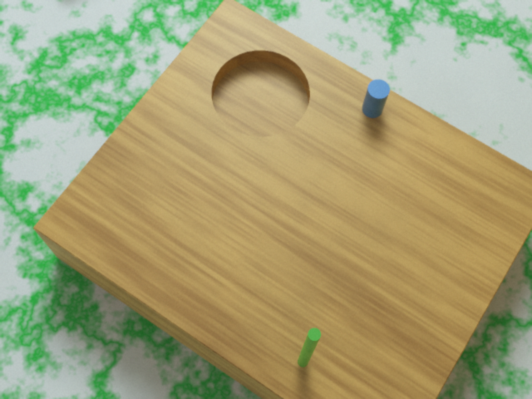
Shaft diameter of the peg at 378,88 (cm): 1
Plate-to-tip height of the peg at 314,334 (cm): 6
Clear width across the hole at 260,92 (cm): 5
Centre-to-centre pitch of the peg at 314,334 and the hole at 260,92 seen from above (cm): 14
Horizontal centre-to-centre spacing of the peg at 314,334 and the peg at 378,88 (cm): 14
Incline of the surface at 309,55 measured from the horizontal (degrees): 0
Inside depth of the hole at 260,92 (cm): 1
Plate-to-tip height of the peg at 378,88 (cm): 2
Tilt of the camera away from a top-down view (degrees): 22
